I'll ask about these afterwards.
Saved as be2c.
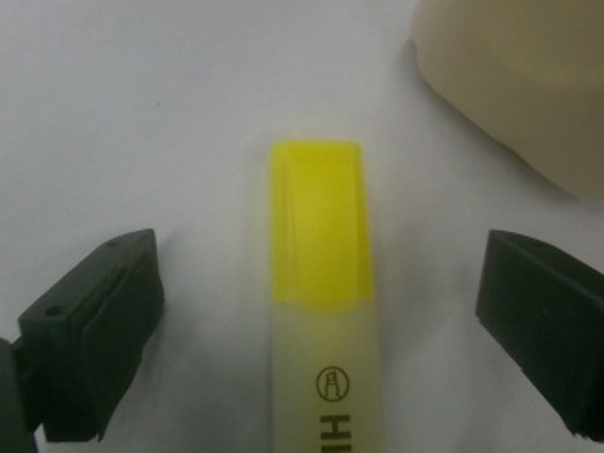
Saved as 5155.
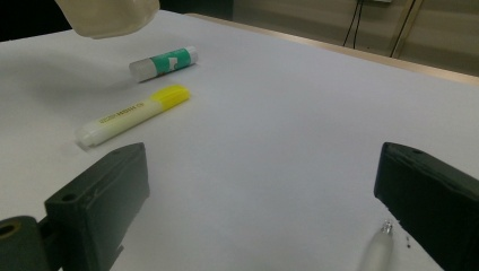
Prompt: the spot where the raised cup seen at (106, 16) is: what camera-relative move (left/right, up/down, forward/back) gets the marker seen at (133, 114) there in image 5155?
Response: left 2.5 cm; up 9.5 cm; back 0.5 cm

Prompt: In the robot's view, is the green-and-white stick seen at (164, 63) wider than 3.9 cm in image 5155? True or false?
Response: false

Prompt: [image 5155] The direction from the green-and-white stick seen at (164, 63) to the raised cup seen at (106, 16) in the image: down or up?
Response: up

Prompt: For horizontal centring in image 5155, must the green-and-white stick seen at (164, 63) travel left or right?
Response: right

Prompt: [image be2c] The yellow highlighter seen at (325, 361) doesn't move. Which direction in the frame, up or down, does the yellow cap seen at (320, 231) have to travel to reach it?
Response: down

